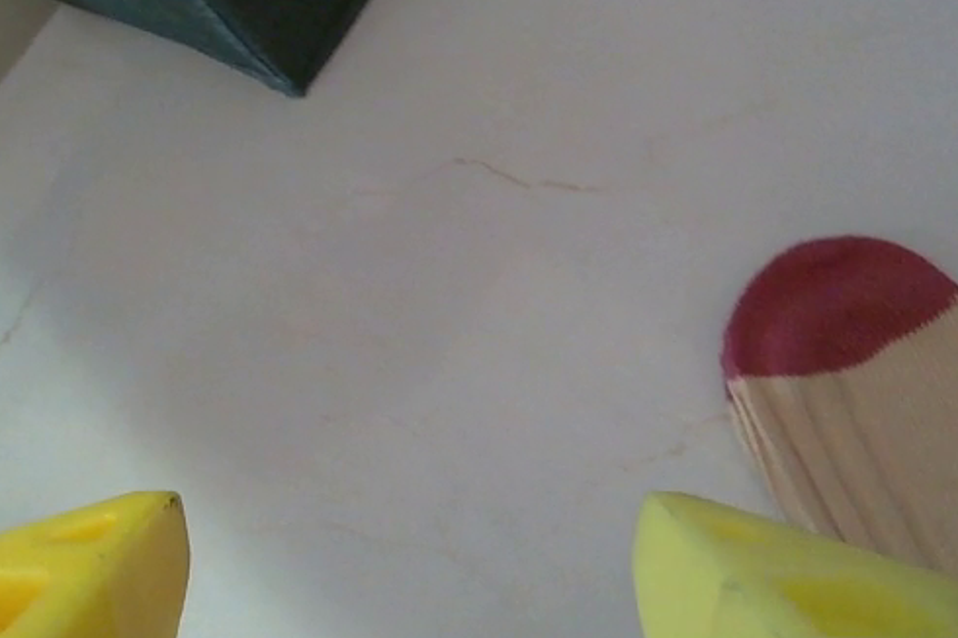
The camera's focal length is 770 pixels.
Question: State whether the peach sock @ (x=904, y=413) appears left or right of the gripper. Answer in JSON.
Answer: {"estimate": "right"}

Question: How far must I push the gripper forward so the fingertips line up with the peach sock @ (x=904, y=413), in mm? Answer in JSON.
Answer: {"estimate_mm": 112}

